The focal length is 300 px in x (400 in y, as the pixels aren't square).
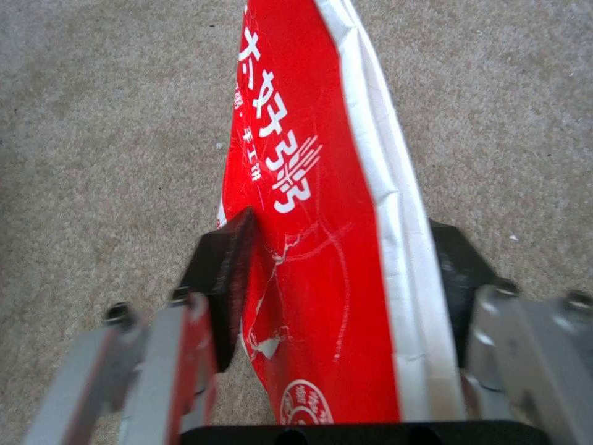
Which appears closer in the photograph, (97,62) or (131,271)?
(131,271)

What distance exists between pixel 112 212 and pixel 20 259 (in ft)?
0.18

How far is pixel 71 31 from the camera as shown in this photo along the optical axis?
0.876 ft

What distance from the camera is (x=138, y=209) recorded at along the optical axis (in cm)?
18.4

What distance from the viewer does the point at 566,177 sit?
160 millimetres

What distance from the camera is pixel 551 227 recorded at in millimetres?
151

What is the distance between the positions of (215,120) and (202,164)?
3.0 centimetres

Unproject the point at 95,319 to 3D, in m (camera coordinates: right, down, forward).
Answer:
(-0.107, 0.039, 0.158)

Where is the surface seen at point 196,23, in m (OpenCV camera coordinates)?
(-0.087, -0.130, 0.259)

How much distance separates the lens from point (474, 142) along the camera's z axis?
0.584ft

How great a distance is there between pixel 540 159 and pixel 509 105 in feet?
0.11

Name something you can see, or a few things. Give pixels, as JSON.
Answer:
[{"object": "wrapper", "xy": [315, 204]}]

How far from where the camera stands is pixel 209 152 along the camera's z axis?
0.650 feet

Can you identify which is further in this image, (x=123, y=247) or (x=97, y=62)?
(x=97, y=62)

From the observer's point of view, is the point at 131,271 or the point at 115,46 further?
the point at 115,46

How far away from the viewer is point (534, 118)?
178 millimetres

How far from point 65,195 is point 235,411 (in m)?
0.15

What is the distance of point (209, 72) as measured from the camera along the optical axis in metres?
0.23
